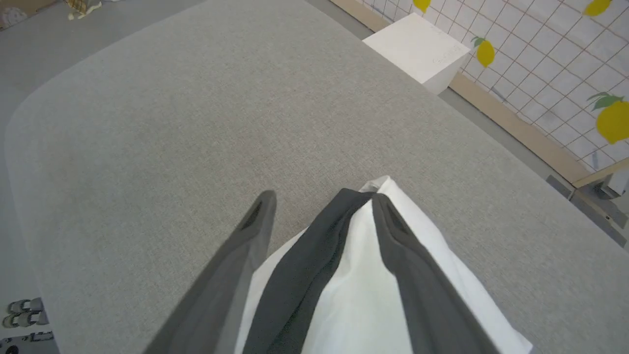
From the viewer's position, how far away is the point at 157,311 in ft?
0.674

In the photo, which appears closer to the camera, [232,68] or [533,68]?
[232,68]

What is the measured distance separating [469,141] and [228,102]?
29.6cm

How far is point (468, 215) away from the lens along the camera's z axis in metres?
0.239

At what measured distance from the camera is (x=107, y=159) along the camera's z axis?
0.888ft

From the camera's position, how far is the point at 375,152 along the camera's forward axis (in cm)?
27.0

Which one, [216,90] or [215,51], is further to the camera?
[215,51]

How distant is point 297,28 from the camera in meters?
0.380

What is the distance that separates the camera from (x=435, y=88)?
73.2 centimetres

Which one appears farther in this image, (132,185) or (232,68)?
(232,68)

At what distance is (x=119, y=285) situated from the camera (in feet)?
0.714

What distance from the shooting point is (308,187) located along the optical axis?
0.808 ft

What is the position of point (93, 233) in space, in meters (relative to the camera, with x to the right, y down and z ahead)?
(-0.226, 0.058, 0.239)

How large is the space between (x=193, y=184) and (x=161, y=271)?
8.6 centimetres

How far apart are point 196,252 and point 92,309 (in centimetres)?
10.9

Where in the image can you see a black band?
(304, 265)

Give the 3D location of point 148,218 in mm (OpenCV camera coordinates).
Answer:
(-166, 42, 238)

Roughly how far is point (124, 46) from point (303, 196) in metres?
0.373
